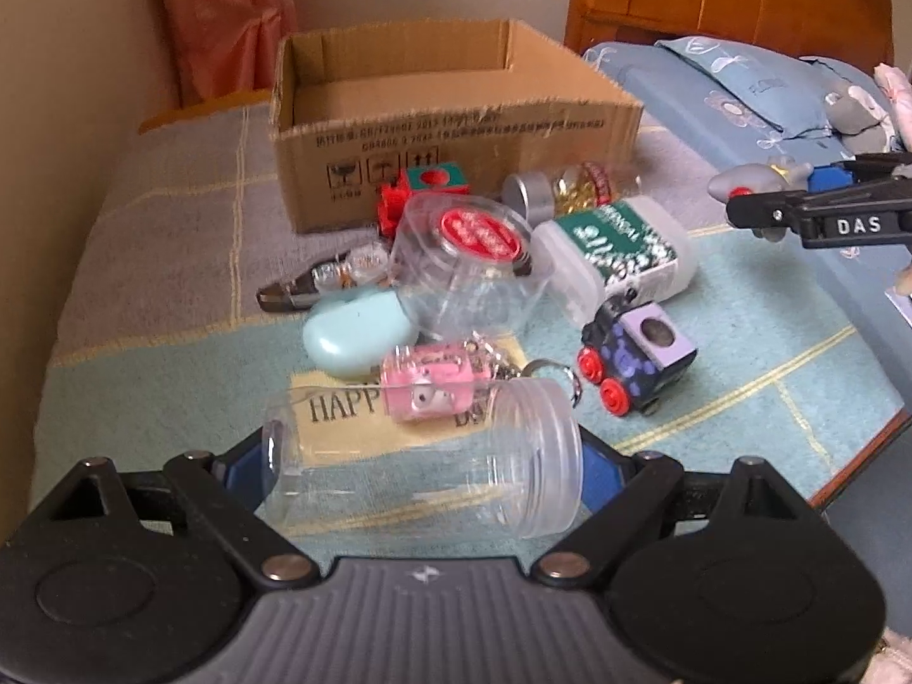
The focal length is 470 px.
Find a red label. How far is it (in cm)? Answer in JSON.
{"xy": [481, 234], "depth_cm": 22.8}
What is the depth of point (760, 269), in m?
0.286
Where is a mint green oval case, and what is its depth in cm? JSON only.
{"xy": [358, 335], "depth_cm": 21.9}
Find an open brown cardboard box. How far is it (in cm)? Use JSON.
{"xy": [450, 139], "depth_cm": 26.5}
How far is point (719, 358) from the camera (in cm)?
23.5
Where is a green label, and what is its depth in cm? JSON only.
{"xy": [618, 253], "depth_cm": 22.9}
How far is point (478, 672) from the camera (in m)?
0.041
